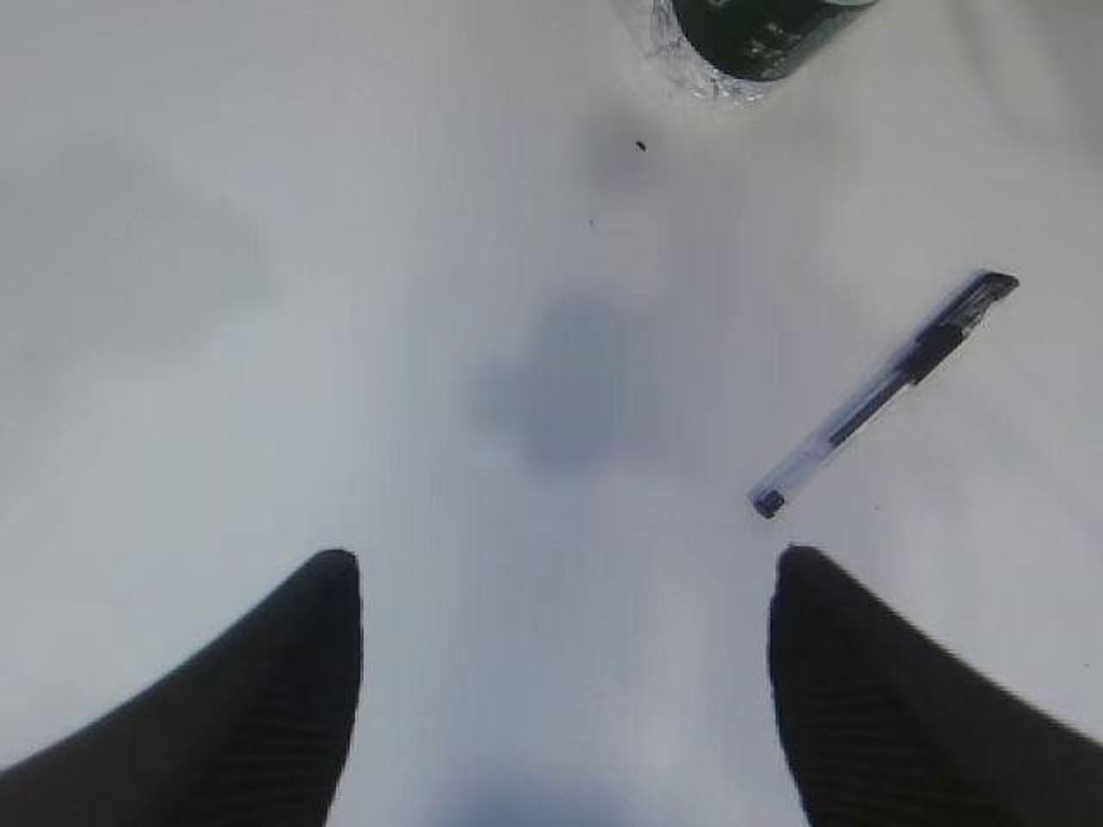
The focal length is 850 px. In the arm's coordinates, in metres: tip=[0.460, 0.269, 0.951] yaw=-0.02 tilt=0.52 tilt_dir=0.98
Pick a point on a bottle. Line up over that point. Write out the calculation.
Bottle: pixel (721, 50)
Going straight down, the gripper lands at: (406, 506)
Offset right in the image: about 0.099 m
Offset up in the image: about 0.156 m
Image right, in the arm's axes = (cos(yaw), sin(yaw)) = (cos(-0.02), sin(-0.02)) = (1.000, -0.020)
Image up, in the arm's axes = (-sin(yaw), cos(yaw)) = (0.020, 1.000)
Move = offset right * image right + offset up * image up = 0.099 * (1.000, -0.020) + 0.156 * (0.020, 1.000) = (0.102, 0.154) m
Target = tip + move = (0.460, 0.269) + (0.102, 0.154) = (0.562, 0.423) m
Distance to move = sqrt(0.102^2 + 0.154^2) = 0.185 m
Already lined up (within 0.02 m)? 0.185 >= 0.02, so no
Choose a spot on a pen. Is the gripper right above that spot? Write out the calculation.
Pen: pixel (990, 288)
Going straight down, the gripper lands at: (406, 506)
Offset right in the image: about 0.237 m
Offset up in the image: about 0.088 m
Image right, in the arm's axes = (cos(yaw), sin(yaw)) = (cos(-0.02), sin(-0.02)) = (1.000, -0.020)
Image up, in the arm's axes = (-sin(yaw), cos(yaw)) = (0.020, 1.000)
Move = offset right * image right + offset up * image up = 0.237 * (1.000, -0.020) + 0.088 * (0.020, 1.000) = (0.239, 0.083) m
Target = tip + move = (0.460, 0.269) + (0.239, 0.083) = (0.699, 0.352) m
Distance to move = sqrt(0.239^2 + 0.083^2) = 0.253 m
Lined up (within 0.02 m)? 0.253 >= 0.02, so no
